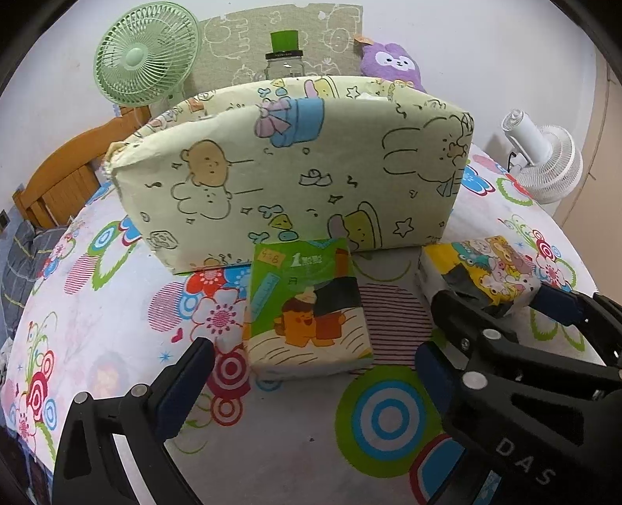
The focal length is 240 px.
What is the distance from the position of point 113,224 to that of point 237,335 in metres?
0.23

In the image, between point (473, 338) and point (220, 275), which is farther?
point (220, 275)

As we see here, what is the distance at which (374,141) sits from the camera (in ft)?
0.32

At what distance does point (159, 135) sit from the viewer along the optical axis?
8.1cm

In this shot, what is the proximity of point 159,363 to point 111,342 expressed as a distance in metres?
0.05

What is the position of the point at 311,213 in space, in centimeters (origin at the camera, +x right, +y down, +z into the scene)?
(0.0, -2.1, 12.5)

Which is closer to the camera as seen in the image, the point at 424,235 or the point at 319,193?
the point at 319,193

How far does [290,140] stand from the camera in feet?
0.31

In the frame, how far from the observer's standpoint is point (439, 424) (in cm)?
8.2

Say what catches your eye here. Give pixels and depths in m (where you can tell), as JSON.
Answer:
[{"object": "green tissue pack", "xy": [307, 306], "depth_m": 0.109}, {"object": "wooden chair", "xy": [63, 173]}, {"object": "pale green cartoon-print box", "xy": [295, 173], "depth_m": 0.107}]

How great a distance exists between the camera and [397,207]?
0.420 ft

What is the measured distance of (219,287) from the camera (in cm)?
14.7

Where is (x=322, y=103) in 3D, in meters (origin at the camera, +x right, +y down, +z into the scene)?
(0.005, -0.060, 0.084)

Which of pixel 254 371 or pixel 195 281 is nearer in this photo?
pixel 254 371

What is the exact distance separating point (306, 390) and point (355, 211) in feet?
0.31

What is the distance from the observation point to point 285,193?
0.11 metres

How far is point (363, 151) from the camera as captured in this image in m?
0.10

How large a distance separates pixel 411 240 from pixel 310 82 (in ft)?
0.57
